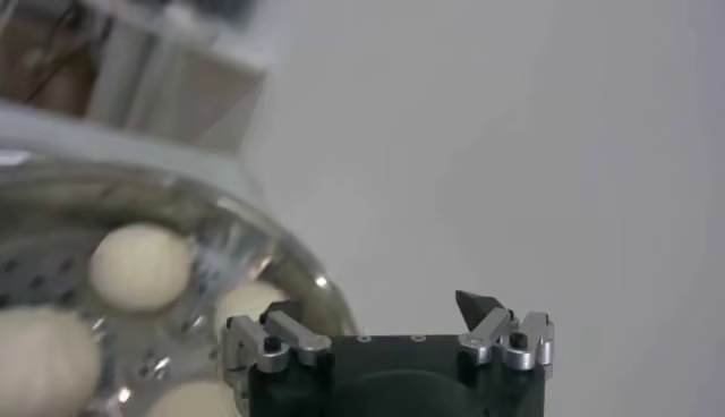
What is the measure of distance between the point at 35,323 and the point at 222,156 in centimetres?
67.0

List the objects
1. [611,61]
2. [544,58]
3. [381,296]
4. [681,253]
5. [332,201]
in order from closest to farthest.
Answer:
[681,253] → [611,61] → [544,58] → [381,296] → [332,201]

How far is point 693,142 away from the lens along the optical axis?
1.118ft

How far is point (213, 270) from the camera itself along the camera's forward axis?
376 millimetres

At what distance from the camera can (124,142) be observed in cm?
69.1

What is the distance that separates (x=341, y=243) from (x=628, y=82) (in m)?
0.439

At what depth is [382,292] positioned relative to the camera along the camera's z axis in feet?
1.842

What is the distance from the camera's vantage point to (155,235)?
30.9 cm

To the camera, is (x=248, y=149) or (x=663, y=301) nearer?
(x=663, y=301)

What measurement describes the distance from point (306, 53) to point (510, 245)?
1.840 ft

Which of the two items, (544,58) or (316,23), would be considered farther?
(316,23)

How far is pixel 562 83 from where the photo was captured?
428 mm

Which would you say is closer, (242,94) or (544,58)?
(544,58)

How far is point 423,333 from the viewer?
0.505m

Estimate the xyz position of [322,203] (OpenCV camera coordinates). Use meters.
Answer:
(-0.077, -0.022, 0.672)

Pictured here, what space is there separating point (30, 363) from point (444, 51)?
0.554 m

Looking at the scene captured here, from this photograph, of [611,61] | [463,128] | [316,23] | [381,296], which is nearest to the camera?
[611,61]

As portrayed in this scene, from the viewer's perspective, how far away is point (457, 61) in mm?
526

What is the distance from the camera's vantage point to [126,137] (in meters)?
0.705

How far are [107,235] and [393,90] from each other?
0.440 metres

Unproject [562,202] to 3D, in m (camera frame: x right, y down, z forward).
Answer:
(0.218, -0.015, 0.411)

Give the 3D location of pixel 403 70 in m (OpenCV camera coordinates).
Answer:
(0.061, -0.228, 0.587)

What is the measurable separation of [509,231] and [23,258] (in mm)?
464
